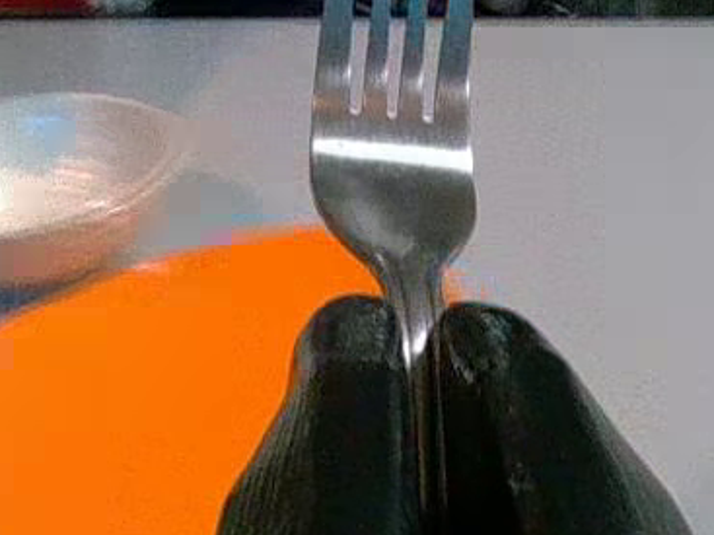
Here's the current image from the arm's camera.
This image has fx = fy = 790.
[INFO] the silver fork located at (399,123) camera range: 12.0 centimetres
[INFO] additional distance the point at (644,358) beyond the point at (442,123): 20.7 centimetres
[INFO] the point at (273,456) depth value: 6.9 centimetres
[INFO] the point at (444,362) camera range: 8.6 centimetres
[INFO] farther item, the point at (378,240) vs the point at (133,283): The point at (133,283)
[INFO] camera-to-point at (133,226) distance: 35.4 centimetres
